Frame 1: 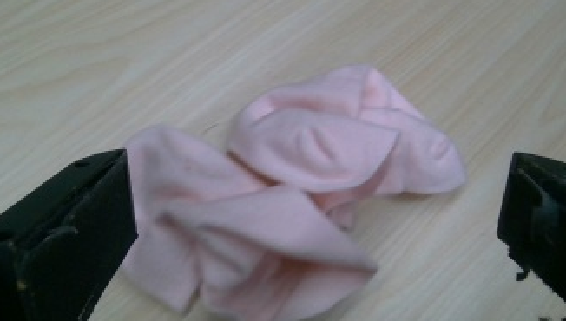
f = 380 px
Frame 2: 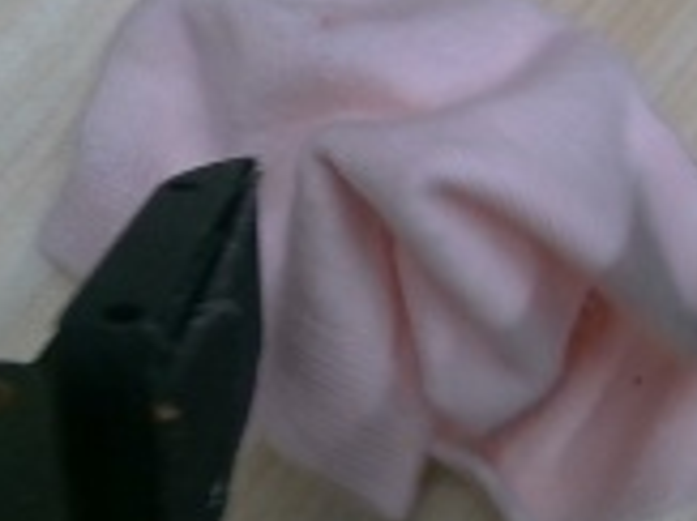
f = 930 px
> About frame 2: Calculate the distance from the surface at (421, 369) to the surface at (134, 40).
Around 6.0 cm.
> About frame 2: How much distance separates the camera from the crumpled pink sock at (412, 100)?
Around 9.7 cm.
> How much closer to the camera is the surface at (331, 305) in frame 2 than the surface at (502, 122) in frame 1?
11.6 cm.
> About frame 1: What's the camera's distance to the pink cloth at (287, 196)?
Around 15.5 cm.
